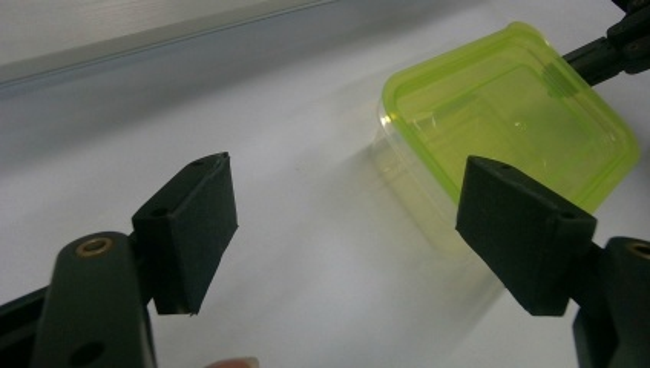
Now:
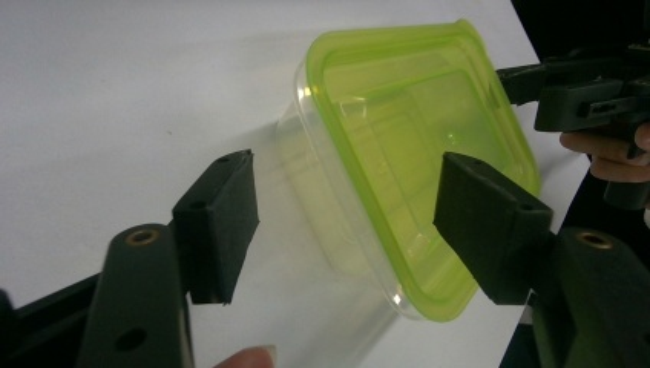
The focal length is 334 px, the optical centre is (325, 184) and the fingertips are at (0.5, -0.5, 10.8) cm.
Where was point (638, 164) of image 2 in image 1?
out of view
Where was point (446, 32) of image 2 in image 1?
[501, 38]
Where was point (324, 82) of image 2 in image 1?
[398, 109]
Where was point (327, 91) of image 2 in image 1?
[402, 115]
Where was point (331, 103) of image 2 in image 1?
[407, 123]
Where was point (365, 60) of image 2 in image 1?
[429, 84]
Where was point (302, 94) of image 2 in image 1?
[384, 121]
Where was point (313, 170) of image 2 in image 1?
[405, 176]
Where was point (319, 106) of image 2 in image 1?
[398, 127]
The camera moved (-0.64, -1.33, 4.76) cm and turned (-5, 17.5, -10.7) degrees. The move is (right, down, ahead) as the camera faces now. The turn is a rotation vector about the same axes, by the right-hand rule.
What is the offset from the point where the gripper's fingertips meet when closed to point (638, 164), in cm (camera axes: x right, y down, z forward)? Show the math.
Match in image 1: out of view, so can't triangulate
Depth ≈ 21.4 cm
Right of the camera ≈ 20.3 cm
Down from the camera ≈ -1.3 cm
Offset = (right, down, depth) - fingertips = (20.3, -1.3, 21.4) - (0.5, -0.5, 10.8) = (19.8, -0.8, 10.6) cm
Between the fingers? no
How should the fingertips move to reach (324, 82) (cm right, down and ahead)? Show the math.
Match in image 1: (398, 109)
Lens distortion: small, but the parallax is too slight for a reliable depth
Depth ≈ 11.1 cm
Right of the camera = (x - centre x) * depth / focal length = (324 - 325) * 11.1 / 334 = 0.0 cm
Down from the camera = (y - centre y) * depth / focal length = (82 - 184) * 11.1 / 334 = -3.4 cm
Offset = (right, down, depth) - fingertips = (0.0, -3.4, 11.1) - (0.5, -0.5, 10.8) = (-0.5, -2.9, 0.3) cm
Between the fingers? no
